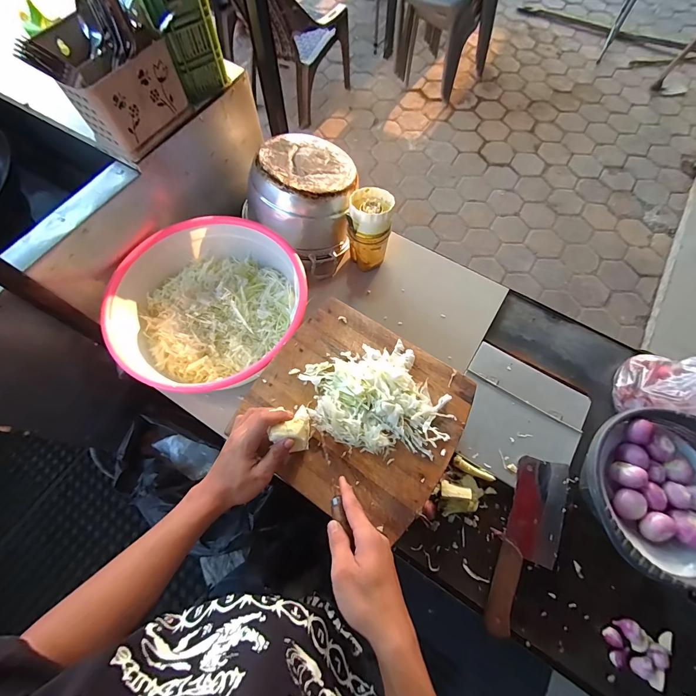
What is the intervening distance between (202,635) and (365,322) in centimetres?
43.8

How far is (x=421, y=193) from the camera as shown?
2098 millimetres

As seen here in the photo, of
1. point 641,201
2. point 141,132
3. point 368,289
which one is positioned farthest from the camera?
point 641,201

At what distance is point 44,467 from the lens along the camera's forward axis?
146.8cm

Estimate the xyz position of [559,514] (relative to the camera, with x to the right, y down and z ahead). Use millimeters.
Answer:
(364, 286, 585)

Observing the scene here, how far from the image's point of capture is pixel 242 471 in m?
0.42

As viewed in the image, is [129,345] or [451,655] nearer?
[129,345]

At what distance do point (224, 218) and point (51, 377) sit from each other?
44.8 cm

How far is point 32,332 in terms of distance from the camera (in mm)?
567

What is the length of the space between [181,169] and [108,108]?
0.512 feet

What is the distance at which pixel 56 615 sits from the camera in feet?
1.07

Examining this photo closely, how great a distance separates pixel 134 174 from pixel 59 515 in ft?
4.98

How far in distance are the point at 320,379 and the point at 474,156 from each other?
7.680 ft

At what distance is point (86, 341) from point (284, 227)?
0.44 m

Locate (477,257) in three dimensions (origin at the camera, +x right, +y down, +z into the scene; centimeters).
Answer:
(73.3, -51.2, 193.3)

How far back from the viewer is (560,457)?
618 mm

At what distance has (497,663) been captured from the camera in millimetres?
1116

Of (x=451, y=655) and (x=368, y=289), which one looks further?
(x=451, y=655)

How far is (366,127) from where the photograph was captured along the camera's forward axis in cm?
234.4

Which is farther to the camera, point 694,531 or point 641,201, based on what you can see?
point 641,201

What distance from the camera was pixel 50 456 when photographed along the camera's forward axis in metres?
1.48

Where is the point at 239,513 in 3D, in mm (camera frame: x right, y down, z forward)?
(-269, 411, 845)

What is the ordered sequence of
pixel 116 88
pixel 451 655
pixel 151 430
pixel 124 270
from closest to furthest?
pixel 116 88, pixel 124 270, pixel 151 430, pixel 451 655
